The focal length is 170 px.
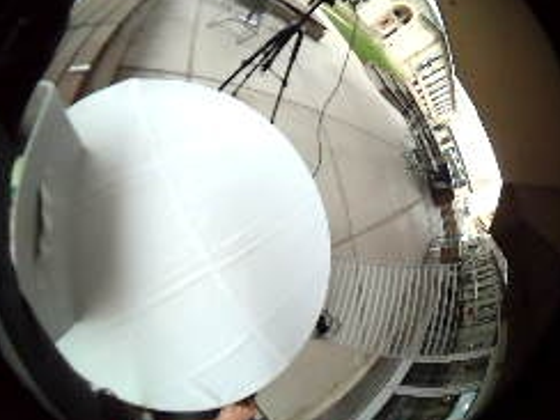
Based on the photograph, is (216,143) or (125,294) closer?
(125,294)

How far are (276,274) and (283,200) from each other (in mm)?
183

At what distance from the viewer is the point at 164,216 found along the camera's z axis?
290 millimetres

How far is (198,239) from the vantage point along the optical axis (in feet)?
1.04

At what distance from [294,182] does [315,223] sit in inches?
5.11

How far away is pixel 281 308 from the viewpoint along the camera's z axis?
382 mm

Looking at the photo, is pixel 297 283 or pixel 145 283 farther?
pixel 297 283

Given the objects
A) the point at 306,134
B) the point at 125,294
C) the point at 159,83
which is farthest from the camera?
the point at 306,134

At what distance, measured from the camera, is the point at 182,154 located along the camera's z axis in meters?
0.33

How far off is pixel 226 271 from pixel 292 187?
0.28 meters

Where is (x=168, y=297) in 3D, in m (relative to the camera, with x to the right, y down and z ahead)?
(-0.206, 0.168, 0.265)

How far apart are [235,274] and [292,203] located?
23.0 centimetres

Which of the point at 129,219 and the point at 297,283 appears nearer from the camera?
the point at 129,219

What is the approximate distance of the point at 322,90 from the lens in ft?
8.21

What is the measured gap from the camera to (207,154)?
1.174 feet

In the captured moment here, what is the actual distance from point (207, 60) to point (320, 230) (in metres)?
2.05

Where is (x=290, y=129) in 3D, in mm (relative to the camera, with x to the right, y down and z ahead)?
(130, -913, 1861)

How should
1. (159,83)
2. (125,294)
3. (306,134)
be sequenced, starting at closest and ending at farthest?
(125,294) < (159,83) < (306,134)

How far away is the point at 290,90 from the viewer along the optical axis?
2.06 metres

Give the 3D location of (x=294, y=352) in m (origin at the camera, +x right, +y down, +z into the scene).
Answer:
(0.048, 0.376, 0.378)

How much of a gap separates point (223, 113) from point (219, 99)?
5.0 centimetres

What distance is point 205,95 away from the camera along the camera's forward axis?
37.8 centimetres

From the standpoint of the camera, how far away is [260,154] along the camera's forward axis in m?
0.43
